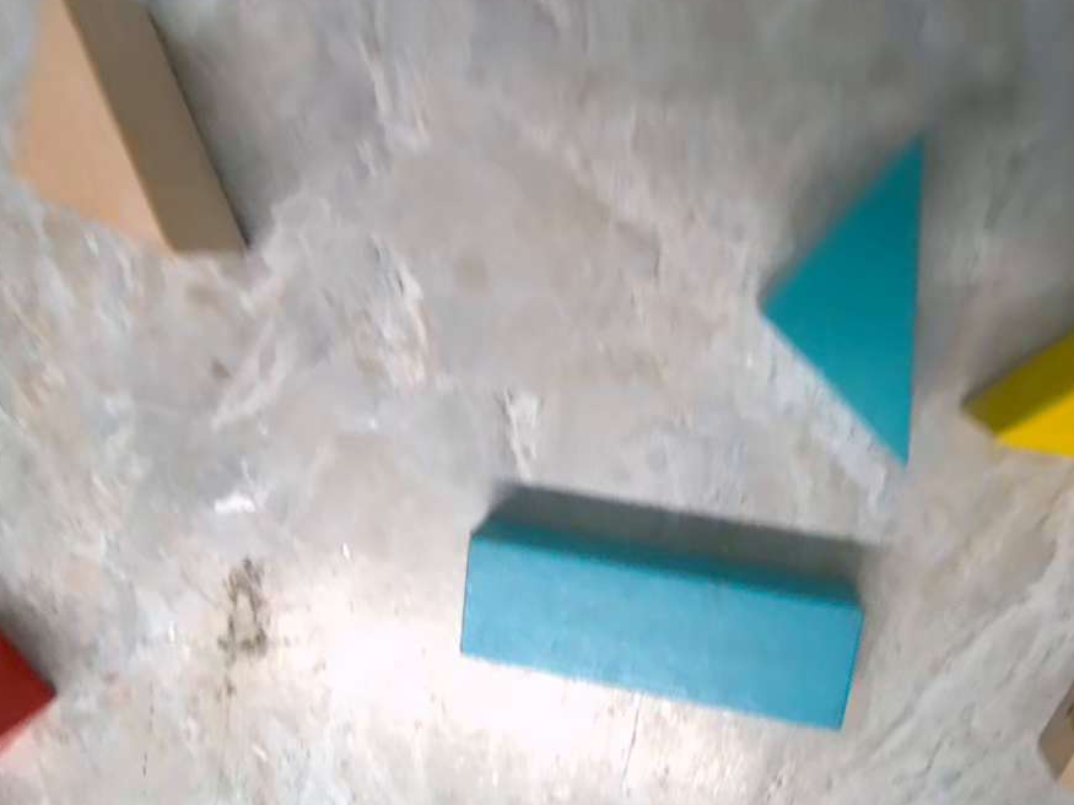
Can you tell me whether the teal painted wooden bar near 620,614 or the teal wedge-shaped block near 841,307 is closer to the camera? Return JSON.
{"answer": "teal wedge-shaped block"}
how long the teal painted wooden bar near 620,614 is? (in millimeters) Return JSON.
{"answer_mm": 88}
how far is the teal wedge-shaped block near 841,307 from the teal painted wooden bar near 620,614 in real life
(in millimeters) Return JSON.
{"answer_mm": 79}
